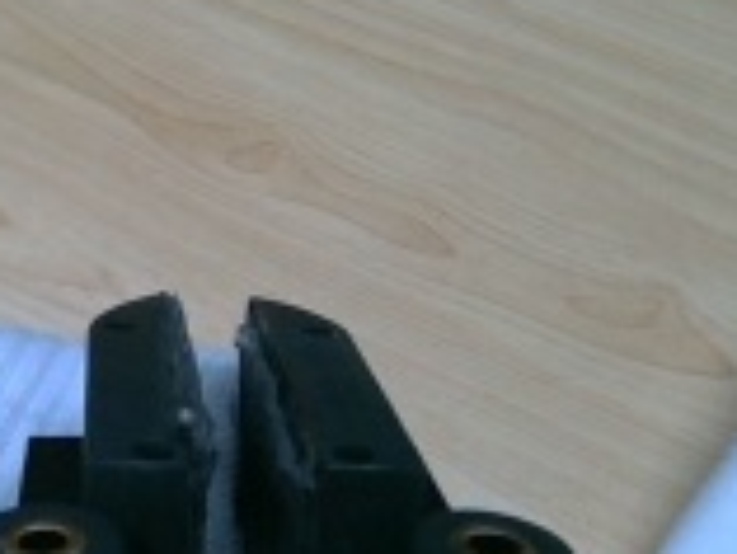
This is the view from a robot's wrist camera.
Operator: How far into the scene is the point at column 636, row 321, counting from the camera?
Robot: 25.7 cm
Operator: Need to know how much deeper the point at column 673, row 25 is than the point at column 119, row 124.
Robot: 6.0 cm
Operator: Give the depth of the point at column 659, row 316 relative to the camera.
Robot: 25.9 cm
Operator: Judging from the image, how far is the point at column 636, row 321 from the point at column 161, row 345?
Robot: 18.2 cm
Operator: Which is nearer in depth, the point at column 387, row 274 or the point at column 161, row 345?
Robot: The point at column 161, row 345
Operator: how far is the point at column 659, row 316 from the point at column 119, row 124 in real life
Robot: 14.5 cm
